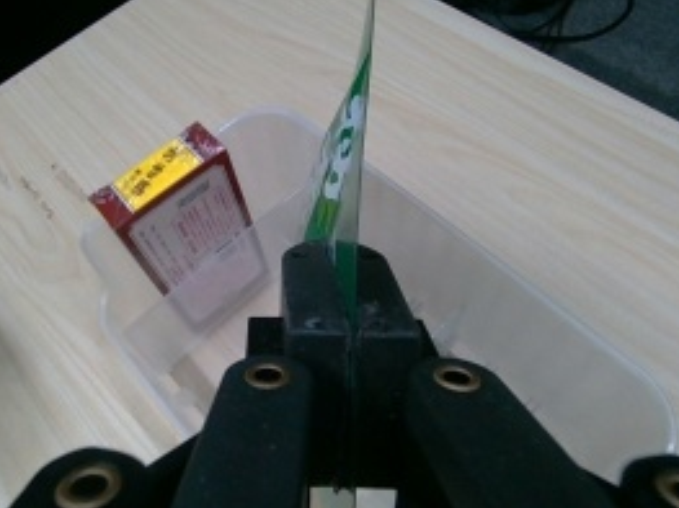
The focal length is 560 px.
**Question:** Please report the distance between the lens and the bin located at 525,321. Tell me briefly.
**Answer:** The bin located at 525,321 has a depth from the camera of 0.246 metres.

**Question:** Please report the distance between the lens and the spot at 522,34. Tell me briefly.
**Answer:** The spot at 522,34 has a depth from the camera of 1.384 metres.

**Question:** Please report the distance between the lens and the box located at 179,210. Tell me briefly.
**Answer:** The box located at 179,210 has a depth from the camera of 0.240 metres.

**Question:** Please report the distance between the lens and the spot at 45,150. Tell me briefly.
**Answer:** The spot at 45,150 has a depth from the camera of 0.406 metres.

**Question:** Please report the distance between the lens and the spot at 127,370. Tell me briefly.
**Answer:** The spot at 127,370 has a depth from the camera of 0.319 metres.

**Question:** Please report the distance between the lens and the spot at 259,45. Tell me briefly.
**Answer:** The spot at 259,45 has a depth from the camera of 0.446 metres.

